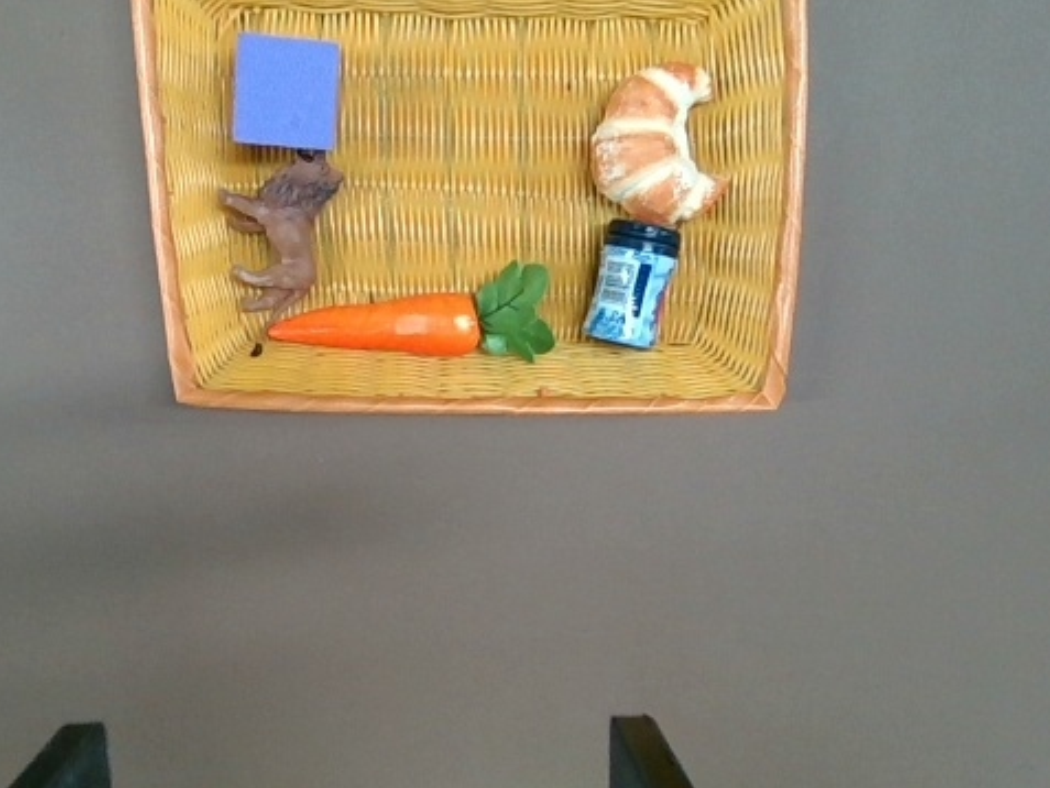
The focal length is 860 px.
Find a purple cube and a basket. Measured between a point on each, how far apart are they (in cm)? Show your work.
Purple cube: at (289, 75), depth: about 49.7 cm
Basket: at (489, 34), depth: about 55.2 cm
Offset across the image: about 13.2 cm
Depth offset = 55.2 - 49.7 = 5.5 cm
Straight-line distance = sqrt(offset across the image^2 + depth offset^2) = sqrt(13.2^2 + 5.5^2) = 14.3 cm
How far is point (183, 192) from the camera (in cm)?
52.8
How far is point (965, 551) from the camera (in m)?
0.623
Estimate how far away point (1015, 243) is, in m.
0.578
